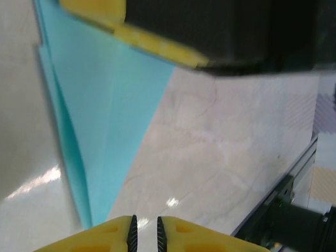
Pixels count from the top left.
- Suppose you drive the end effector forward by 20 mm. Would you still come up short of the paper at (107,101)?
- Yes.
- left or right to line up w/ the paper at (107,101)?
- Left.
- Camera frame question: should the TCP go up or down to point at the paper at (107,101)?
- Up.
